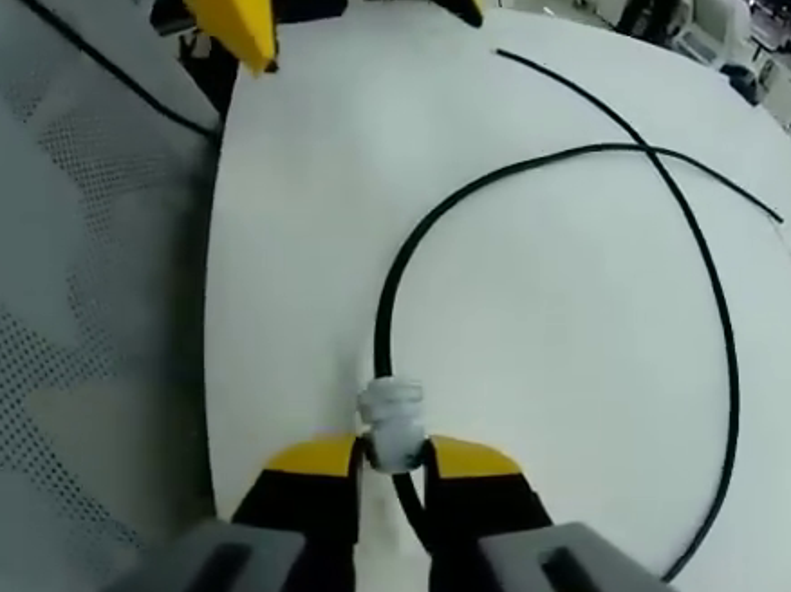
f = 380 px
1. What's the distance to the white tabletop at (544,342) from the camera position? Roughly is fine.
8 inches
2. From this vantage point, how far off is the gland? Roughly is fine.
5 inches
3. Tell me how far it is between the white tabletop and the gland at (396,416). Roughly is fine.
4 inches
